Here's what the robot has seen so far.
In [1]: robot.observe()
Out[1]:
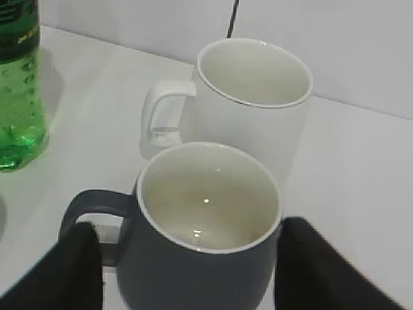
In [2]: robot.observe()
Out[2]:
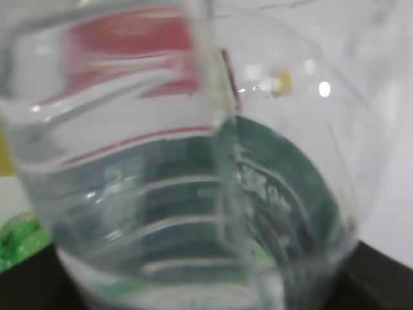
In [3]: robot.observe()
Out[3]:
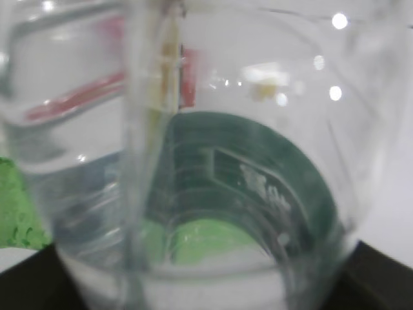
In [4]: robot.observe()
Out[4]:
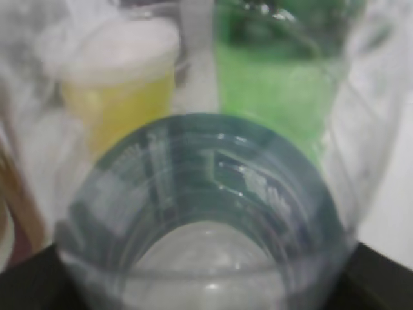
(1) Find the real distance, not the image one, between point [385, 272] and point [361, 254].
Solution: They're about 0.8 centimeters apart.
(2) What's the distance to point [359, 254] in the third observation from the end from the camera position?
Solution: Around 7.3 centimeters.
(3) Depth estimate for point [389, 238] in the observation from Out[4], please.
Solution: 14.1 centimeters.
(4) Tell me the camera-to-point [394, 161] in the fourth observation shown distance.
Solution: It's about 18.0 centimeters away.
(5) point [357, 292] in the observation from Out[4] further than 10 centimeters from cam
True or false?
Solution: False.
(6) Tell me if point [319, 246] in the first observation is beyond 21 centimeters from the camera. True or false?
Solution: False.
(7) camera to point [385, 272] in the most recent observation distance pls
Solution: 6.5 centimeters from the camera.
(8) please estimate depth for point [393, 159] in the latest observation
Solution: It's roughly 18.1 centimeters from the lens.
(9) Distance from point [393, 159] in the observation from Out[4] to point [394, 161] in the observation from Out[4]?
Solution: About 0.2 centimeters.
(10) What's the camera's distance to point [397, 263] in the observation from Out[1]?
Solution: Its depth is about 35.4 centimeters.
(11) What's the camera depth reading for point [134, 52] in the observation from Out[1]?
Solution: Its depth is about 49.1 centimeters.
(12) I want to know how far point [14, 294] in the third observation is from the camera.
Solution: It's about 5.9 centimeters away.
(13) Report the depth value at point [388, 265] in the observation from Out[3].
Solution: That's 6.9 centimeters.
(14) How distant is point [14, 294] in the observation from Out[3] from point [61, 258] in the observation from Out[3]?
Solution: I'd say 1.5 centimeters.
